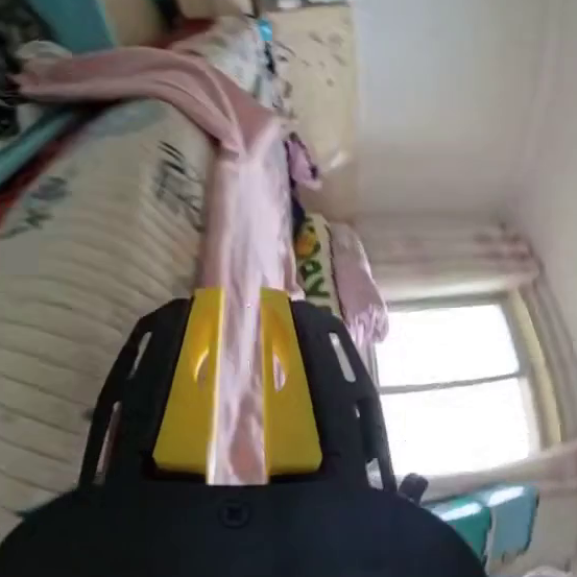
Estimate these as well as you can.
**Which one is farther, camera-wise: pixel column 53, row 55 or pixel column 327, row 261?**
pixel column 327, row 261

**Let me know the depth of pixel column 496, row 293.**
277 cm

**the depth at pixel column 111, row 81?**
28 cm

